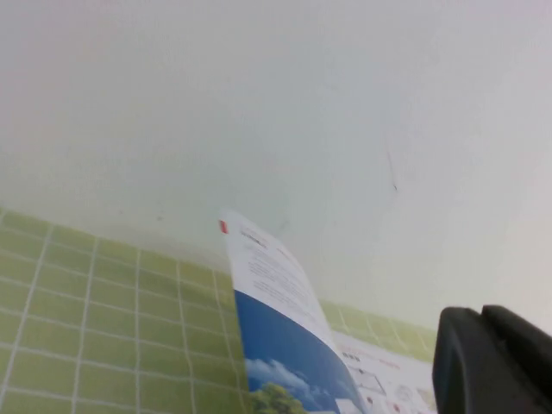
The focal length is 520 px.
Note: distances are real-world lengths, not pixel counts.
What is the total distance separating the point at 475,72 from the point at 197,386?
431 mm

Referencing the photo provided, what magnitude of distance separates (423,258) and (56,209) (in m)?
0.471

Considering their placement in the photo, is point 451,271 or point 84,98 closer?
point 84,98

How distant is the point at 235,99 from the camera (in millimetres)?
528

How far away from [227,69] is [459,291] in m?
0.491

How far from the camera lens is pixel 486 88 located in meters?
0.584

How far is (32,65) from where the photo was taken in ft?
1.543

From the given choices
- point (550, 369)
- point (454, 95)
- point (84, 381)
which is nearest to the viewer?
point (550, 369)

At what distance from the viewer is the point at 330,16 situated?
50.0cm

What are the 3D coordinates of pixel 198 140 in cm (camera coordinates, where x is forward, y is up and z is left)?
(54.3, 7.7, 7.7)

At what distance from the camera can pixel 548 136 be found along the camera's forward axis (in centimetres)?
64.7

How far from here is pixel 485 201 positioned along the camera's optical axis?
0.687m

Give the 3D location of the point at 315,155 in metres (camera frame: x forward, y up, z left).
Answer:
(0.586, 0.066, -0.048)

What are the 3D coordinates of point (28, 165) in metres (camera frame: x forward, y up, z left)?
(0.510, 0.048, 0.237)

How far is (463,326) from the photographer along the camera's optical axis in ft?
0.326

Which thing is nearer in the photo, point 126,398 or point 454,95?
point 126,398

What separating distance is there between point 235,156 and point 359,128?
0.141m

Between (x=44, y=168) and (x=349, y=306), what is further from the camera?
(x=349, y=306)

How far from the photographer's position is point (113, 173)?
0.538 meters

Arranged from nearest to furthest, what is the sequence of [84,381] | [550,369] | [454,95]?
[550,369] < [84,381] < [454,95]

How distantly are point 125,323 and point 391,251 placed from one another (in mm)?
370

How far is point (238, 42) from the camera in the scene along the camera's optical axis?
50.0 centimetres

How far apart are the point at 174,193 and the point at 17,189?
153 millimetres
